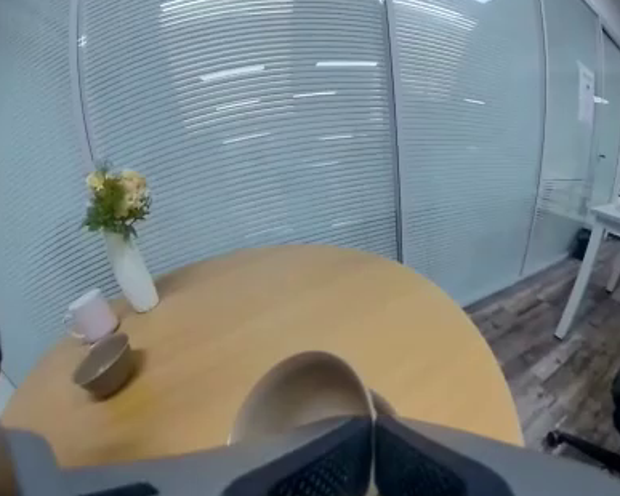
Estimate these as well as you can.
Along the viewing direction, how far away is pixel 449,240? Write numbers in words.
one hundred thirteen centimetres

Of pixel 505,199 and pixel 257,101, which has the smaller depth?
pixel 257,101

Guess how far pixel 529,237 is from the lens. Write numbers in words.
one hundred twenty-eight centimetres

